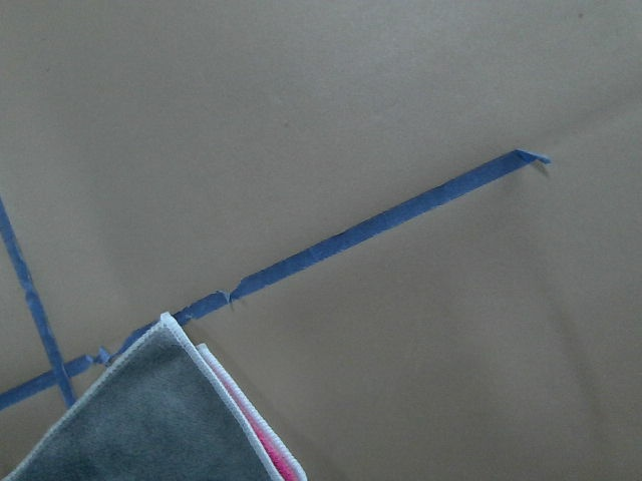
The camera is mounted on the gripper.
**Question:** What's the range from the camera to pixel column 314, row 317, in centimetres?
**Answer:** 26.6cm

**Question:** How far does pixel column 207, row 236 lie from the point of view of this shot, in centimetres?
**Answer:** 28.1cm

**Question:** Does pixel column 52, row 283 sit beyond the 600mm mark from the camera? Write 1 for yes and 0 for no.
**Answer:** 0

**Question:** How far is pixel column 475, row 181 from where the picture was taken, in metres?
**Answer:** 0.247m

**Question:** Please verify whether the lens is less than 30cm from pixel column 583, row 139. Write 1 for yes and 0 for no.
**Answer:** 1

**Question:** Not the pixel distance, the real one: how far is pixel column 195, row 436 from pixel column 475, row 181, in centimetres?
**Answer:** 21.8cm

